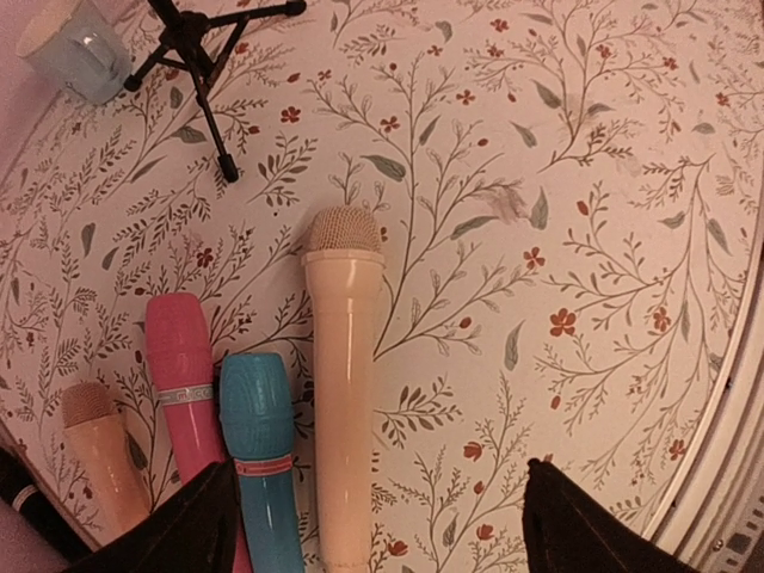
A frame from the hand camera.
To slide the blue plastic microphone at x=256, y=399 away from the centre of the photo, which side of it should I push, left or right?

right

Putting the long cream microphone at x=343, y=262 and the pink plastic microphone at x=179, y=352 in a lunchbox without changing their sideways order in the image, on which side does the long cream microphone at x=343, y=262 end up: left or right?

right

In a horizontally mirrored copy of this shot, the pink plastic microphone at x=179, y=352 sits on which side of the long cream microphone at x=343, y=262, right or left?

right

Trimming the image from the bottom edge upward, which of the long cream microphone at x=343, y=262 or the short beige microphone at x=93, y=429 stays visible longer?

the long cream microphone

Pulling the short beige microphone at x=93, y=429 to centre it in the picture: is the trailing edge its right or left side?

left

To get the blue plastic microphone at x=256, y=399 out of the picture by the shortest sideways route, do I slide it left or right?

left

